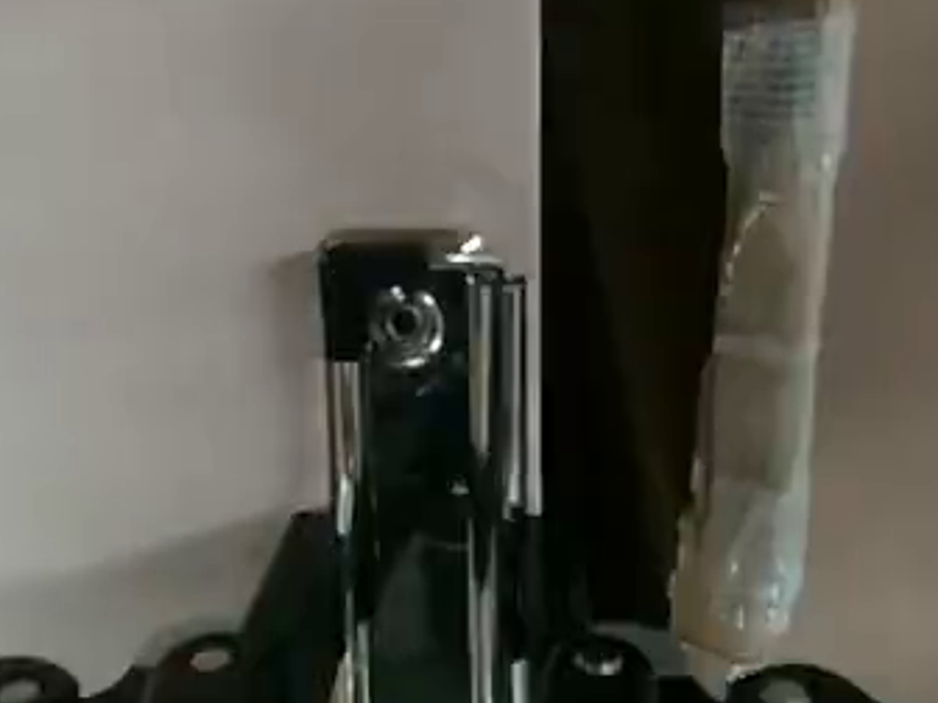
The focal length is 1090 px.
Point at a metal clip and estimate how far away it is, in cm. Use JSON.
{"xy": [425, 316], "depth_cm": 14.1}
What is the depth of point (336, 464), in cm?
14.5
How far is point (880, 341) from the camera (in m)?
0.418
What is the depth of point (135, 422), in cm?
16.1
